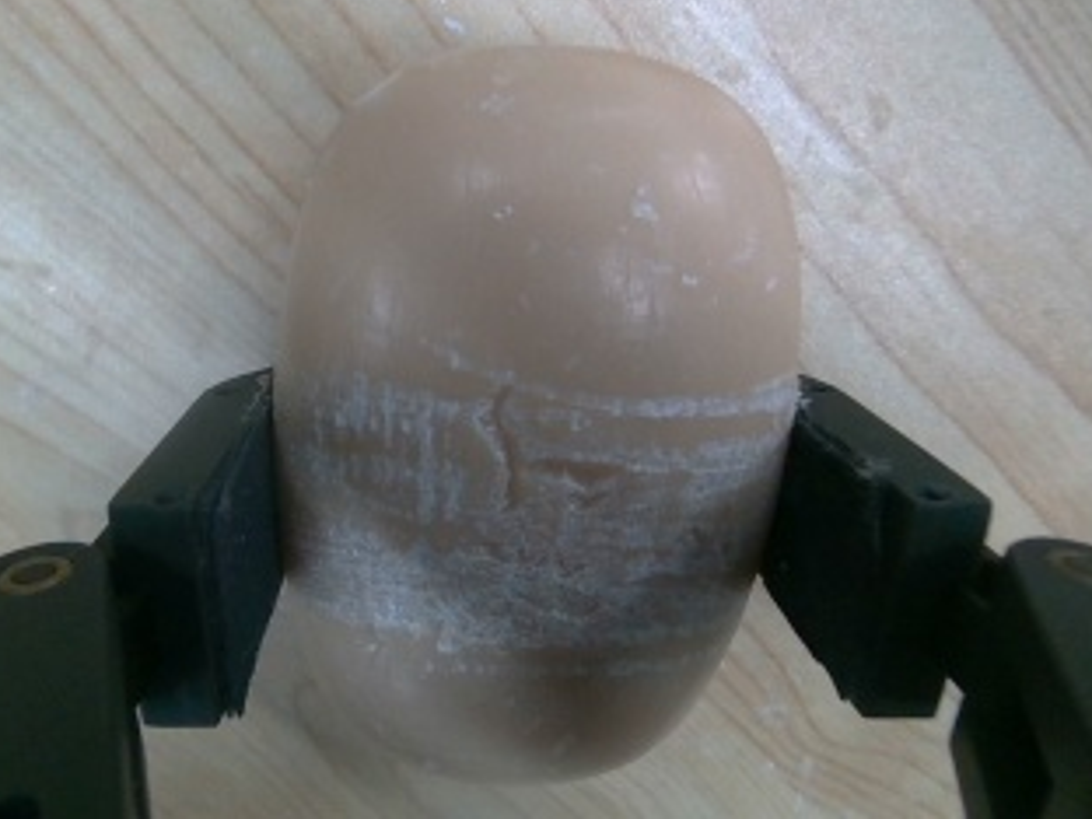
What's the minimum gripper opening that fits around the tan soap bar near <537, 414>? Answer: 4.8 centimeters
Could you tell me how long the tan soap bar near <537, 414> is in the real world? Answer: 7.3 centimeters
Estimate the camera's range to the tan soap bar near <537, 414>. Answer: 6.0 centimeters
